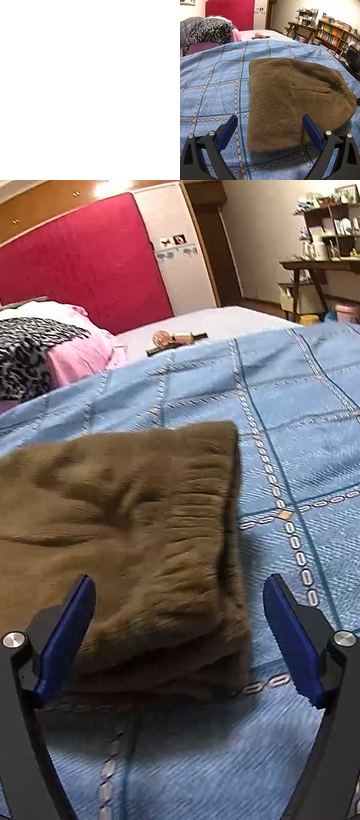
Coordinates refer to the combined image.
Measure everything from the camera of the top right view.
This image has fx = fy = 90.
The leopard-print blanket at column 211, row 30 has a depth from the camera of 21 inches.
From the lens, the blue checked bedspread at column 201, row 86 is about 9 inches away.
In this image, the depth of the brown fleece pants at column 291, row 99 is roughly 6 inches.
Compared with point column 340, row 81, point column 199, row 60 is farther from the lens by 5 inches.
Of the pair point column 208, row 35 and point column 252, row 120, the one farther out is point column 208, row 35.
